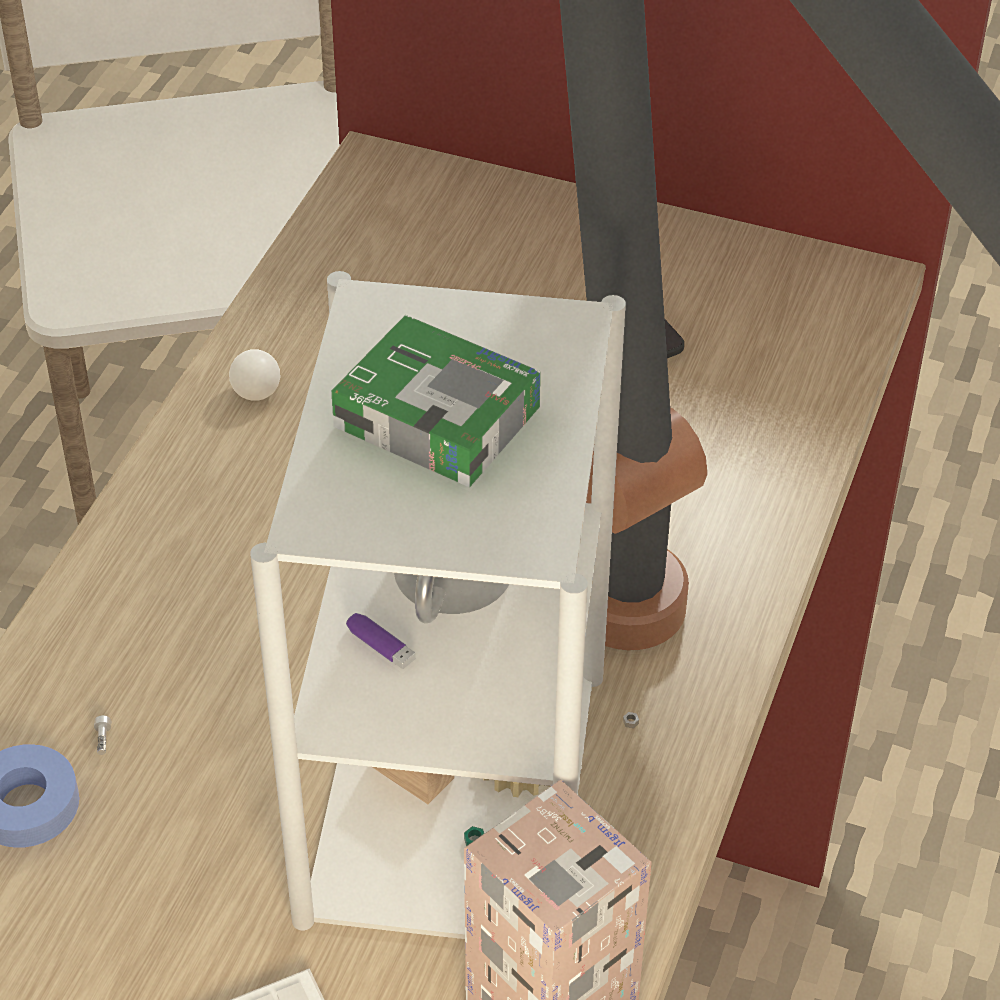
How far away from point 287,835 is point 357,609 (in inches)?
5.62

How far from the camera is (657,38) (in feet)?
5.884

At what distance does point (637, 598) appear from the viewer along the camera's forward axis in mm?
1544

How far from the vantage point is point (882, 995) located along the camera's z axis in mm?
2418

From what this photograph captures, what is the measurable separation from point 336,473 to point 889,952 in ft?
4.781

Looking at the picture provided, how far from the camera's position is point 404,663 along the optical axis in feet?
4.320

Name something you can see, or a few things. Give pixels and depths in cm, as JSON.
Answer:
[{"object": "box", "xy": [436, 400], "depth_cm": 119.5}, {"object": "bolt", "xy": [102, 730], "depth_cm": 150.0}]

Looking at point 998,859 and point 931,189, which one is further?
point 998,859

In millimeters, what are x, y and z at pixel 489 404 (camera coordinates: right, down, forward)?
(-6, -51, 1193)

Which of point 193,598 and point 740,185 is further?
point 740,185

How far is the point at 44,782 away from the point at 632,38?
62.1 centimetres

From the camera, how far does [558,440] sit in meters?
1.215

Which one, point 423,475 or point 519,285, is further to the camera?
point 519,285

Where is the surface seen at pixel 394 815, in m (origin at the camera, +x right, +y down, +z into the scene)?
(-0.069, 0.207, 1.456)

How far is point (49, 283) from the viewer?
2.531 metres

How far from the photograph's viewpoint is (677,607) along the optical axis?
1.548 metres

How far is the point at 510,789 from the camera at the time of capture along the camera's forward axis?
57.93 inches

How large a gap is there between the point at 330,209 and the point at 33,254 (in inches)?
30.49
